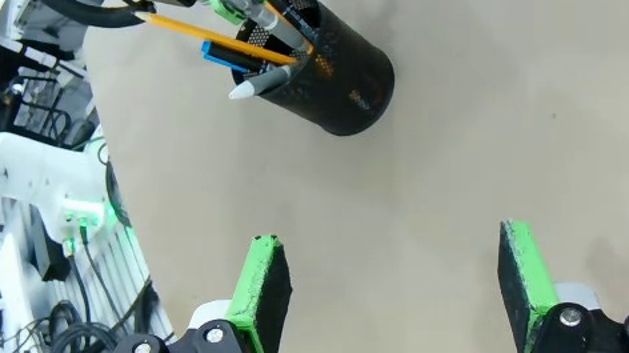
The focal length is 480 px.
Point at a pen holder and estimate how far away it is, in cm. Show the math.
Position in the image: (339, 88)
Edges: (299, 115), (345, 24)
Apparent span = √((345 − 299)² + (115 − 24)²) = 102 px
Real span ≈ 7.2 cm
Depth = focal length × real span ÷ apparent span = 480 × 7.2 ÷ 102 = 33.9 cm
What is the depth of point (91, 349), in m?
0.68
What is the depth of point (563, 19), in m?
0.32
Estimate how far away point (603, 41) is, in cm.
30.4
